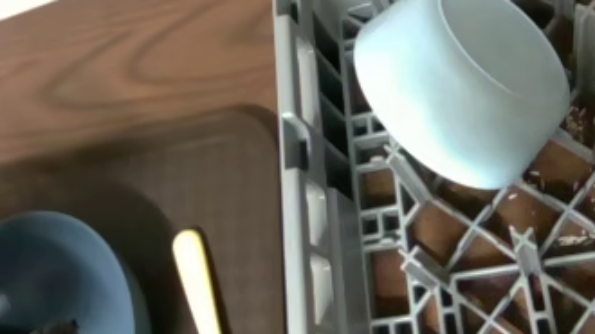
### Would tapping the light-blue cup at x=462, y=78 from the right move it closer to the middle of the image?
yes

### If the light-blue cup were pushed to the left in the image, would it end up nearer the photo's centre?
yes

